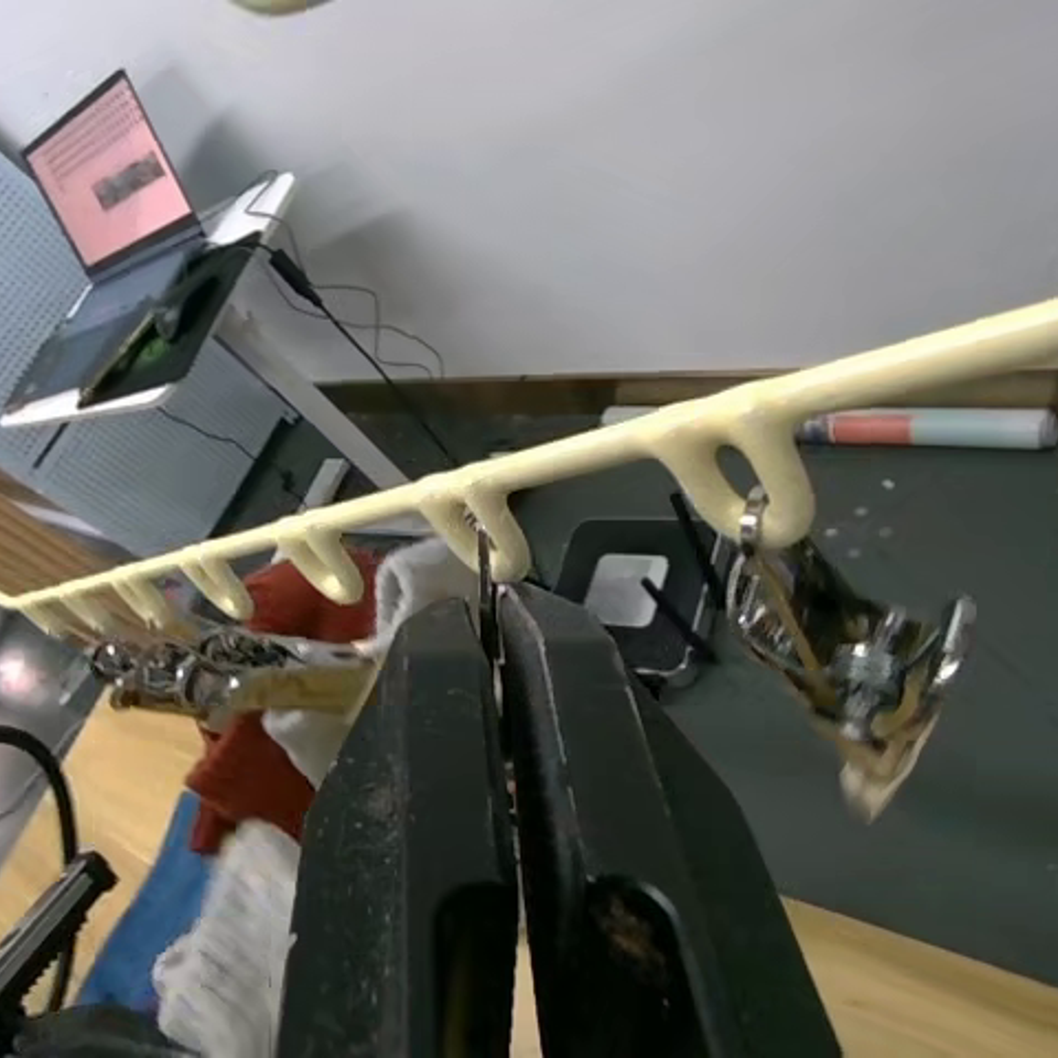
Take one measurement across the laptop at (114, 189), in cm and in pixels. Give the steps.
True size ~ 40.6 cm
Edge pixels: (104, 366), (122, 71)
Size in pixels = sqrt((122 - 104)**2 + (366 - 71)**2) = 296 px
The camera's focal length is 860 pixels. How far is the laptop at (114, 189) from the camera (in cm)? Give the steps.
Depth = focal length * true size / size in pixels = 860 * 40.6 / 296 = 118.0 cm
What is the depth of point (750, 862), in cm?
6.2
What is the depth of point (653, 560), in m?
1.135
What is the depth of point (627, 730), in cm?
7.0
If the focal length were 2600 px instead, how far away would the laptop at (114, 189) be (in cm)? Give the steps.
Depth = focal length * true size / size in pixels = 2600 * 40.6 / 296 = 356.6 cm
